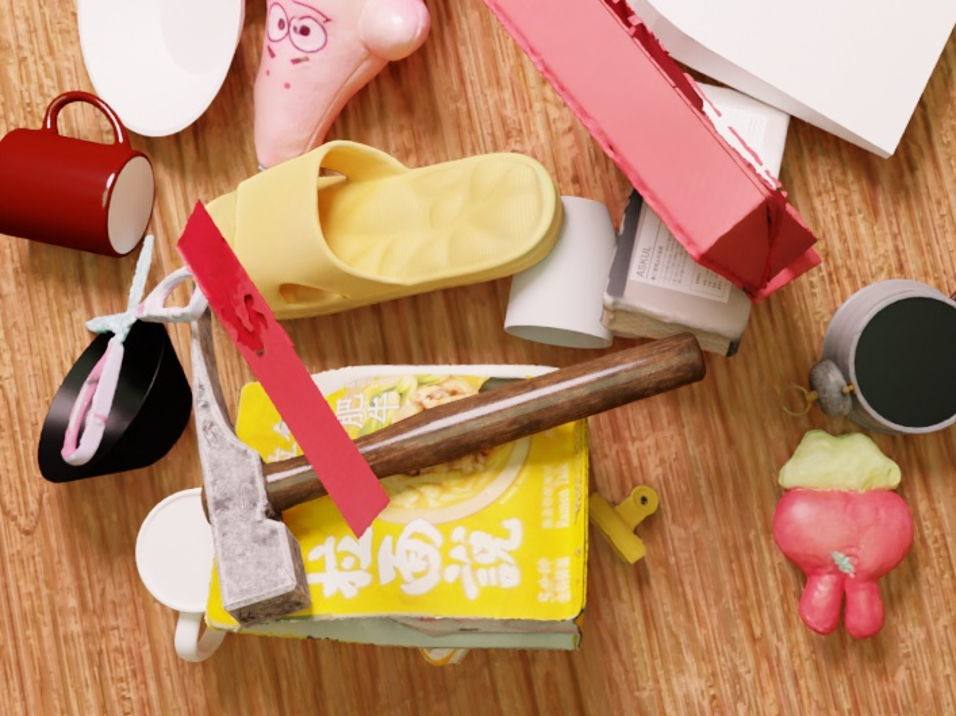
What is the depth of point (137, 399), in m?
0.785
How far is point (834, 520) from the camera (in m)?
0.784
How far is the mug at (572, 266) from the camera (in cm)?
82.3
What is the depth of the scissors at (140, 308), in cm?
78.4
